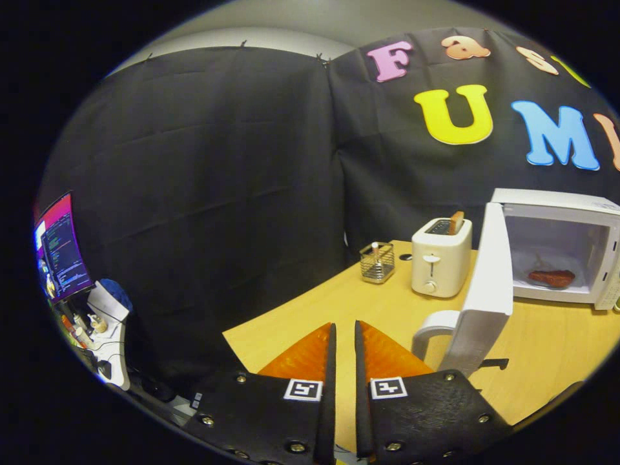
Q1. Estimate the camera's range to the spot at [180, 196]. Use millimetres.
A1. 663

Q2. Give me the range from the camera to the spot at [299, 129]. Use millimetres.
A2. 850

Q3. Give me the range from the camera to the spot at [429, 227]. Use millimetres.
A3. 488

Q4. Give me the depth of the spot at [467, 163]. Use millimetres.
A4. 590

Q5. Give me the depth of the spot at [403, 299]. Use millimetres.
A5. 455

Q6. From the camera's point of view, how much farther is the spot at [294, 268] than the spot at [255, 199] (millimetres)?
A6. 122

